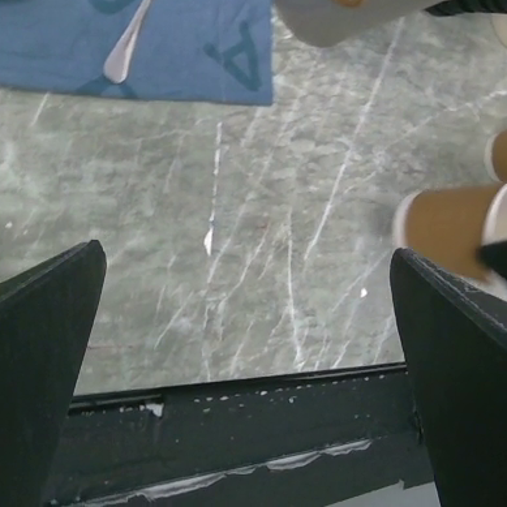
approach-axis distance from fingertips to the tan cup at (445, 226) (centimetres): 15.3
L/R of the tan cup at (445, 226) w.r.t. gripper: right
